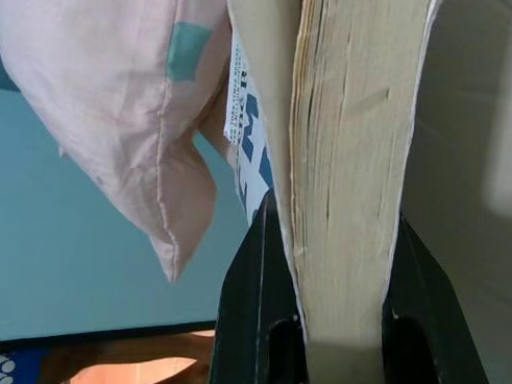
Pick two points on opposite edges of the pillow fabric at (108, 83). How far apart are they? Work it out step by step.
Real size ≈ 13.7 cm
Edges: (17, 83), (221, 83)
Apparent size = 221 - 17 = 204 px
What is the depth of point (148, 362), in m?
0.87
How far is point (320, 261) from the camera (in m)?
0.07
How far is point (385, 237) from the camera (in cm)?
6.5
